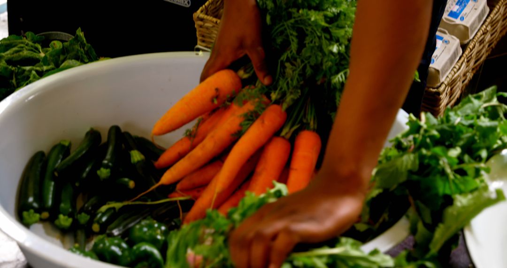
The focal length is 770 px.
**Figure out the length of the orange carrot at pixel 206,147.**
0.8 feet

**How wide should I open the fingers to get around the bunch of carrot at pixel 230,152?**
0.9 feet

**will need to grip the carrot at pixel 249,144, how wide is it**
0.1 feet

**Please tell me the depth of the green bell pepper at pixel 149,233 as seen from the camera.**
3.8 feet

